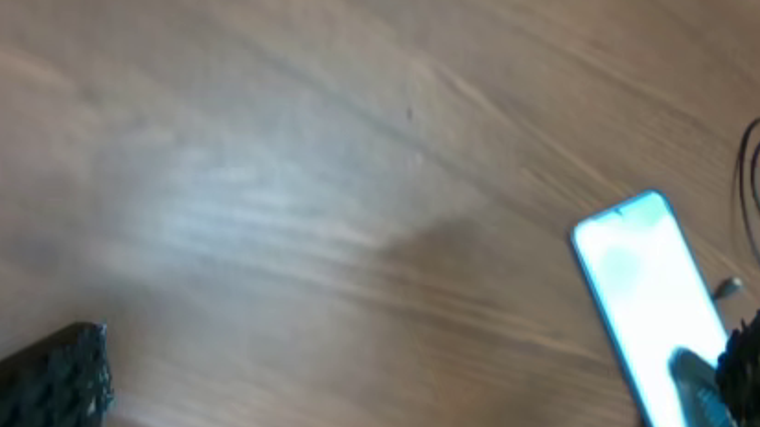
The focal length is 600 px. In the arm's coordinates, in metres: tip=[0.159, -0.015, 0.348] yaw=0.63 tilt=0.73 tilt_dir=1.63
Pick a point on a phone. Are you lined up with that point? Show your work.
Phone: pixel (648, 286)
Spot straight below the gripper: (173, 256)
Offset right in the image ≈ 0.238 m
Offset up in the image ≈ -0.010 m
Image right, in the arm's axes = (cos(yaw), sin(yaw)) = (cos(0.63), sin(0.63)) = (0.808, 0.589)
Image up, in the arm's axes = (-sin(yaw), cos(yaw)) = (-0.589, 0.808)
Move = offset right × image right + offset up × image up = 0.238 × (0.808, 0.589) + (-0.010) × (-0.589, 0.808) = (0.198, 0.132) m
Target = tip + move = (0.159, -0.015) + (0.198, 0.132) = (0.357, 0.117) m
Distance to move = √(0.198² + 0.132²) = 0.238 m
Lined up (within 0.02 m)? 0.238 ≥ 0.02, so no
